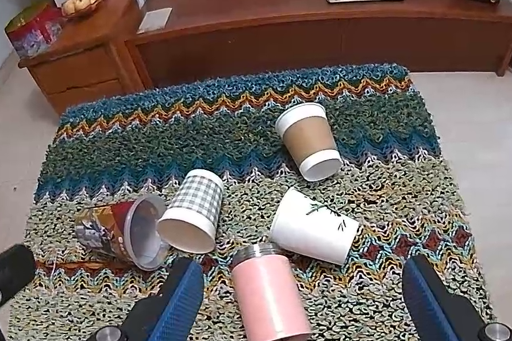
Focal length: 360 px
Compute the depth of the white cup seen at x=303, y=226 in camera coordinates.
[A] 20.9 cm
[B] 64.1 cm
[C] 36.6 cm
[C]
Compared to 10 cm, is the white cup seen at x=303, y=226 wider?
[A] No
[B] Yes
[A]
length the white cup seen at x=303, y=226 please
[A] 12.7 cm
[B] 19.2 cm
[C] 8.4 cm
[C]
